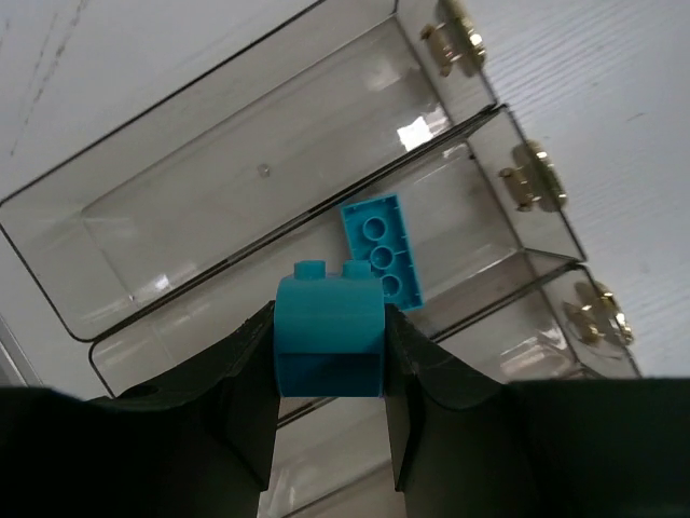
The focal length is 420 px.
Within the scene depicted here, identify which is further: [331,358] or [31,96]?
[31,96]

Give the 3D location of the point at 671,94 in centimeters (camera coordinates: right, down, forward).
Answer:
(18.5, -9.8, 23.9)

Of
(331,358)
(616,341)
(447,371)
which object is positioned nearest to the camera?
(447,371)

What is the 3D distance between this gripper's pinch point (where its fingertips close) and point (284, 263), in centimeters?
11.2

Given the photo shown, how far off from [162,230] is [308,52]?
136 millimetres

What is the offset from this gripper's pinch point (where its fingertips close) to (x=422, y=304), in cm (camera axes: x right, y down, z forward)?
(4.6, 0.6, 8.2)

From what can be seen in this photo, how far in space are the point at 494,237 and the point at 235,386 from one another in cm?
20.4

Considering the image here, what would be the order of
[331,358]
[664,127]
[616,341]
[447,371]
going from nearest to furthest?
[447,371] → [331,358] → [616,341] → [664,127]

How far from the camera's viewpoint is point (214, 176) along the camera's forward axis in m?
0.250

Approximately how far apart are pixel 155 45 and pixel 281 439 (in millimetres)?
250

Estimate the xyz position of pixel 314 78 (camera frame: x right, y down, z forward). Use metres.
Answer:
(-0.020, -0.108, 0.243)

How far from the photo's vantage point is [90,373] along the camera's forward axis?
26.7 centimetres

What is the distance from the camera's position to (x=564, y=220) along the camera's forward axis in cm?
19.3

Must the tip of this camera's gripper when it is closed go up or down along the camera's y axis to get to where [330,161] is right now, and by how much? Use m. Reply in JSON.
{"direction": "up", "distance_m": 0.077}

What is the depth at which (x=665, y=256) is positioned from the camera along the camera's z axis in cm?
25.0

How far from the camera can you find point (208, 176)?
25.0 cm

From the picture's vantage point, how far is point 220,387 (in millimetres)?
76

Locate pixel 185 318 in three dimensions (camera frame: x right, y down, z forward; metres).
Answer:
(-0.100, 0.033, 0.260)

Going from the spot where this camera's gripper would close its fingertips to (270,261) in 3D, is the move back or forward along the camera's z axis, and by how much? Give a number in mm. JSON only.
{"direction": "forward", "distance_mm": 106}

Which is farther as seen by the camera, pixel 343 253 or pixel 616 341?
pixel 343 253

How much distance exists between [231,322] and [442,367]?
0.196 metres

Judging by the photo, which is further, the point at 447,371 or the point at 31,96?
the point at 31,96

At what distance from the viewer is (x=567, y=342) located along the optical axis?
0.255 metres

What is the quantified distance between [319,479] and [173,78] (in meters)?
0.262

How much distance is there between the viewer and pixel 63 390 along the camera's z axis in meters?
0.268

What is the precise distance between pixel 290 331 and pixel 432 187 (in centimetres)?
15.7

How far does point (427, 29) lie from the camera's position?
20.4 centimetres
